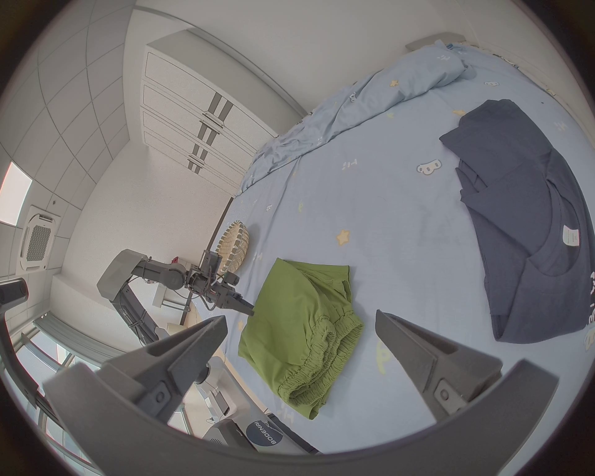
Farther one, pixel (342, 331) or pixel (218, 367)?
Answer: Pixel (218, 367).
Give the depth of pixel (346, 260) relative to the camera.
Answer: ~31.1 cm.
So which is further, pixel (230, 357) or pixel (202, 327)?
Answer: Pixel (230, 357).
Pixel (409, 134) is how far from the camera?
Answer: ~31.3 cm.
